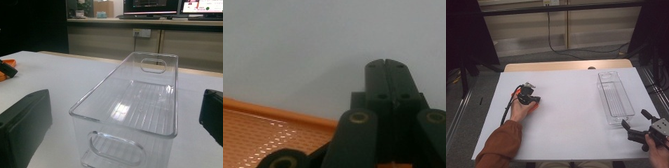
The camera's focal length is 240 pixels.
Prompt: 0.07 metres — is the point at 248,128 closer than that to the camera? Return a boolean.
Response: false

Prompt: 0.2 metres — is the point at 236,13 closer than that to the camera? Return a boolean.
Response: true

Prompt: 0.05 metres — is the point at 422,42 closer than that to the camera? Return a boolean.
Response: false

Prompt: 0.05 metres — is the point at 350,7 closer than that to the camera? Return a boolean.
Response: false

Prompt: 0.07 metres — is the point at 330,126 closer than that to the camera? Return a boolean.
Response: false

